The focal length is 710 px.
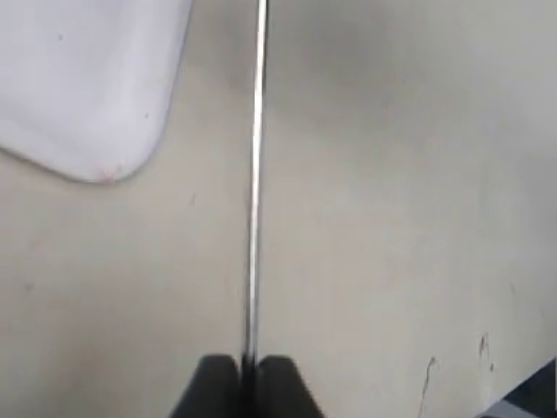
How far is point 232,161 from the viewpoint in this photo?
283 millimetres

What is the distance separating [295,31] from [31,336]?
0.616ft

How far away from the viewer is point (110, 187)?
22.8cm

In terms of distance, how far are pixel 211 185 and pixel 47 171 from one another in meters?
0.078

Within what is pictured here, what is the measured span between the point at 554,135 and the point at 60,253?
0.629 meters

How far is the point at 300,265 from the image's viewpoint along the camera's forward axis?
0.328 metres

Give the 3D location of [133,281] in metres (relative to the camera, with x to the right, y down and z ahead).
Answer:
(-0.049, 0.024, 0.236)

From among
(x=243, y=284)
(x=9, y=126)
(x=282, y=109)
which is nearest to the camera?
(x=9, y=126)

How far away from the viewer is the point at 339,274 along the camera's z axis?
360 mm

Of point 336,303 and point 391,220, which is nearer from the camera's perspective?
point 336,303

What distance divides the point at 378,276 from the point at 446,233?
0.350ft

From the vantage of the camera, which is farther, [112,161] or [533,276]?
[533,276]

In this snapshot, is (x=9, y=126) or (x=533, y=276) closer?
(x=9, y=126)

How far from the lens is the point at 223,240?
0.279 meters

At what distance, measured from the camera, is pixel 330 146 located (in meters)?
0.351

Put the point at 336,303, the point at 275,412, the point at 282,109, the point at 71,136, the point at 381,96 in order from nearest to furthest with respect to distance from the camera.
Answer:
1. the point at 275,412
2. the point at 71,136
3. the point at 282,109
4. the point at 336,303
5. the point at 381,96

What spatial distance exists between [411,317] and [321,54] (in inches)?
6.98

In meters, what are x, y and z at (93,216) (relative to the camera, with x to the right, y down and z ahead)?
(-0.058, 0.002, 0.222)

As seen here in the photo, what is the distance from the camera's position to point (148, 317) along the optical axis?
24.2 centimetres

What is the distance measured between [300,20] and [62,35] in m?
0.143

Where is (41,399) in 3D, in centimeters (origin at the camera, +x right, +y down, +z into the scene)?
(-6.9, 5.6, 20.4)

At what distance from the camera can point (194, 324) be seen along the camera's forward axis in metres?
0.263

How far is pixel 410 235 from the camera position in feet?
1.428
